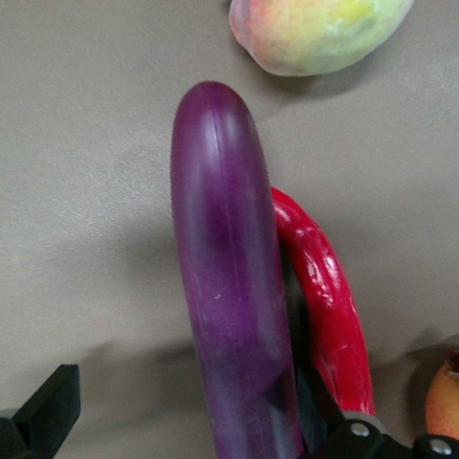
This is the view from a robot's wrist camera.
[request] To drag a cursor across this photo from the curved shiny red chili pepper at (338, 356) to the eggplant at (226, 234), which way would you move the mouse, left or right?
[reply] Left.
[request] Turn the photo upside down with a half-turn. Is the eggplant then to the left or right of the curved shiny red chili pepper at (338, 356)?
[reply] Right.
